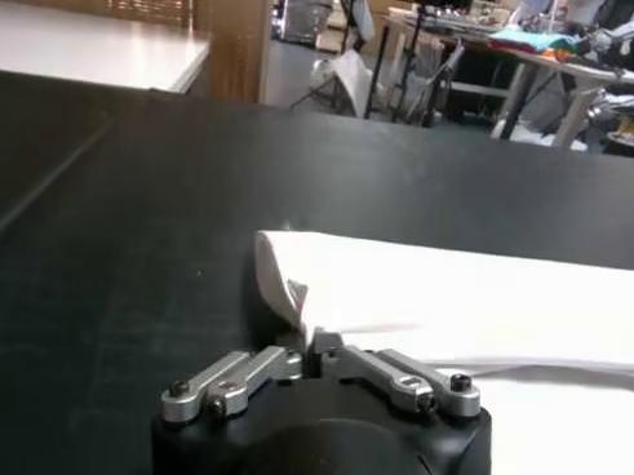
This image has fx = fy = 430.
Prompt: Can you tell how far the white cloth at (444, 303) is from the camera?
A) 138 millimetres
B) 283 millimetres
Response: B) 283 millimetres

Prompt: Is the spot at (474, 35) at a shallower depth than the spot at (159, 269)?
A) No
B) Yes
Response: A) No

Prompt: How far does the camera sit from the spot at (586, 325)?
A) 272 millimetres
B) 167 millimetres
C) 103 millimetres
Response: A) 272 millimetres

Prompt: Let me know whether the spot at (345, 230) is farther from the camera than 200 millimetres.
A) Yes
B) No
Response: A) Yes

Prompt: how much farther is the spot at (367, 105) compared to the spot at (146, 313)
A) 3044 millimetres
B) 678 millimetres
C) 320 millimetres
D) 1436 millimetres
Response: A) 3044 millimetres

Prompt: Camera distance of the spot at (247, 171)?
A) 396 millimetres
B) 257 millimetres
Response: A) 396 millimetres

